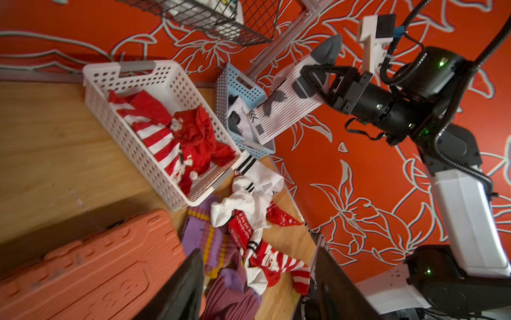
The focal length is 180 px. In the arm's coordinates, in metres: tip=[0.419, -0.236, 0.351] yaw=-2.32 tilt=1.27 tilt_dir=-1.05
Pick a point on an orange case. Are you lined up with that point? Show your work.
Orange case: pixel (96, 279)
Going straight down, the gripper lands at: (123, 289)
Gap right in the image ≈ -0.034 m
Gap up in the image ≈ 0.009 m
Image right, in the arm's axes = (cos(yaw), sin(yaw)) = (cos(-2.32), sin(-2.32)) = (-0.681, -0.732)
Image up, in the arm's axes = (-sin(yaw), cos(yaw)) = (0.732, -0.681)
Move = gap right × image right + gap up × image up = -0.034 × (-0.681, -0.732) + 0.009 × (0.732, -0.681) = (0.030, 0.019) m
Target = tip + move = (0.419, -0.236) + (0.030, 0.019) = (0.449, -0.217) m
Distance to move = √(0.030² + 0.019²) = 0.036 m
Lined up (within 0.02 m)? 0.036 ≥ 0.02, so no
